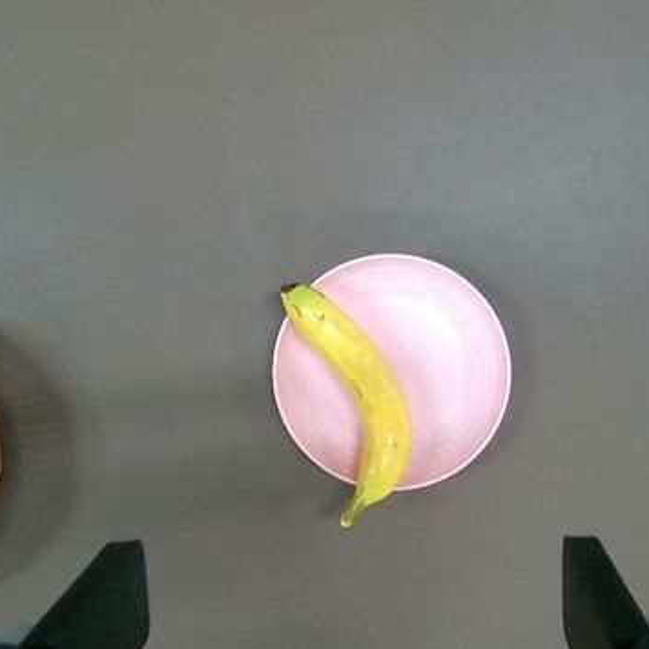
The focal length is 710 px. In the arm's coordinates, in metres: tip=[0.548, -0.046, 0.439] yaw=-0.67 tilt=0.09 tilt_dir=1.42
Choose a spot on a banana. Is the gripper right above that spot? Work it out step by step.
Banana: pixel (327, 327)
Spot straight below the gripper: (409, 346)
Offset right in the picture ≈ -0.062 m
Offset up in the picture ≈ 0.021 m
Picture right, in the arm's axes = (cos(yaw), sin(yaw)) = (cos(-0.67), sin(-0.67)) = (0.784, -0.621)
Picture up, in the arm's axes = (-sin(yaw), cos(yaw)) = (0.621, 0.784)
Move = offset right * picture right + offset up * picture up = -0.062 * (0.784, -0.621) + 0.021 * (0.621, 0.784) = (-0.036, 0.055) m
New position = tip + move = (0.548, -0.046) + (-0.036, 0.055) = (0.512, 0.009) m
Distance to move = sqrt((-0.036)^2 + 0.055^2) = 0.066 m
Lined up (within 0.02 m)? 0.066 >= 0.02, so no
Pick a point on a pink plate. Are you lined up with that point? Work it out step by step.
Pink plate: pixel (436, 329)
Spot straight below the gripper: (409, 346)
Offset right in the picture ≈ 0.024 m
Offset up in the picture ≈ 0.015 m
Picture right, in the arm's axes = (cos(yaw), sin(yaw)) = (cos(-0.67), sin(-0.67)) = (0.784, -0.621)
Picture up, in the arm's axes = (-sin(yaw), cos(yaw)) = (0.621, 0.784)
Move = offset right * picture right + offset up * picture up = 0.024 * (0.784, -0.621) + 0.015 * (0.621, 0.784) = (0.028, -0.003) m
New position = tip + move = (0.548, -0.046) + (0.028, -0.003) = (0.576, -0.049) m
Distance to move = sqrt(0.028^2 + (-0.003)^2) = 0.028 m
Lined up (within 0.02 m)? 0.028 >= 0.02, so no
